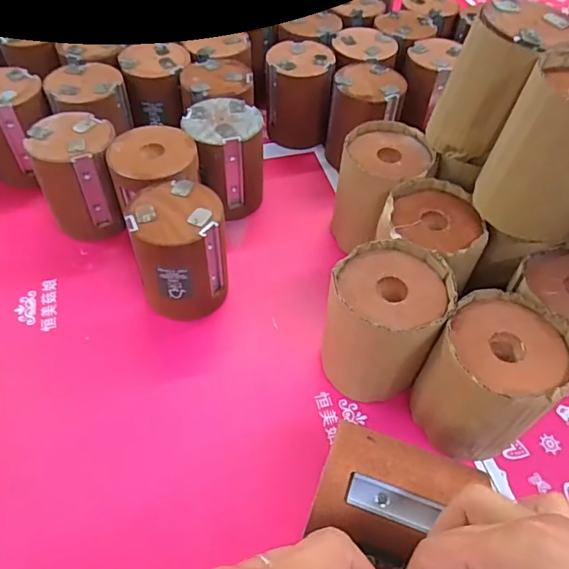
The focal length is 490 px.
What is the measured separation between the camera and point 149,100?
0.54 meters

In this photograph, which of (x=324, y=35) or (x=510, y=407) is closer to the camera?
(x=510, y=407)

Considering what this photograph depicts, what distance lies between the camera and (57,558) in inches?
13.41

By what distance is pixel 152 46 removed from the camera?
0.55m

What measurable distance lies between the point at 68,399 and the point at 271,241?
0.24 meters

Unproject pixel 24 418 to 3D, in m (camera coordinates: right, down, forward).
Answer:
(-0.207, 0.107, 0.389)

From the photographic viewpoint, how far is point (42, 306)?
0.45 metres

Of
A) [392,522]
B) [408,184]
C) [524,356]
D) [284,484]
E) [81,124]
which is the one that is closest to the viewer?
[392,522]

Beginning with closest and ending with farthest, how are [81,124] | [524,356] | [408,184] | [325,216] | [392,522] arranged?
[392,522] < [524,356] < [408,184] < [81,124] < [325,216]

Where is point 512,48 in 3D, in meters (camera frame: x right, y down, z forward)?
(0.164, -0.169, 0.351)

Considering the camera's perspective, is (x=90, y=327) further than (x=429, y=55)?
No

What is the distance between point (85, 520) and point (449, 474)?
0.851 feet

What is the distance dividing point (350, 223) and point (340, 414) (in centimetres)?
17.9

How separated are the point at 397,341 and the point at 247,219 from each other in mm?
260

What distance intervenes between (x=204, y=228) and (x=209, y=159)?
0.12m

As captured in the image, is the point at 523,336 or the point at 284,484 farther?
the point at 284,484

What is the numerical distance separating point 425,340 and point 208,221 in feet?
0.62

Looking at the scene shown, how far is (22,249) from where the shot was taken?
49.1 cm

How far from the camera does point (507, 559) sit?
187mm

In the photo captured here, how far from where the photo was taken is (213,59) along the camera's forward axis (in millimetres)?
544

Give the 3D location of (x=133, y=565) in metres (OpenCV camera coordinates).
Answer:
(-0.107, 0.198, 0.344)

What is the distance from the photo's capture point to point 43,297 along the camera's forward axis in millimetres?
456

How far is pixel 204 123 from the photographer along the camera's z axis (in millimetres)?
471
